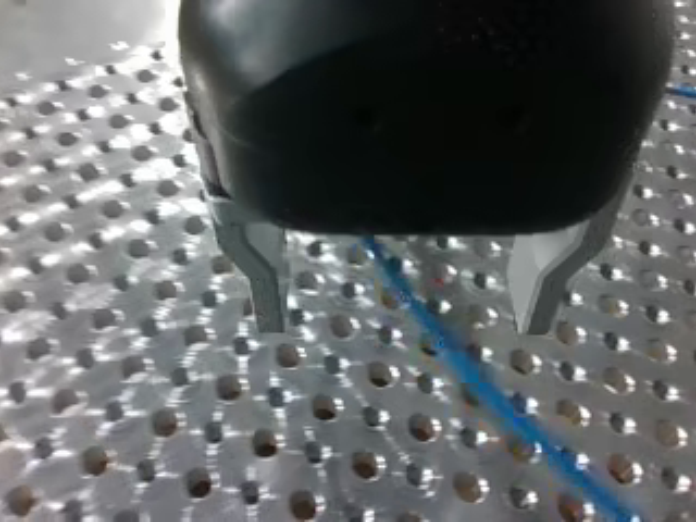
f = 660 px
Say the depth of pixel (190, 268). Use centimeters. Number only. 21.8
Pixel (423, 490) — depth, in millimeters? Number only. 178
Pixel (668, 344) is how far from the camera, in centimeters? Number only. 21.1
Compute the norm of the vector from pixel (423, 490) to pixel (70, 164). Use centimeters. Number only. 16.8
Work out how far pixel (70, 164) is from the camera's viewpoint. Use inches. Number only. 9.5
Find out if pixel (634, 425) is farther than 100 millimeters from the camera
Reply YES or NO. YES
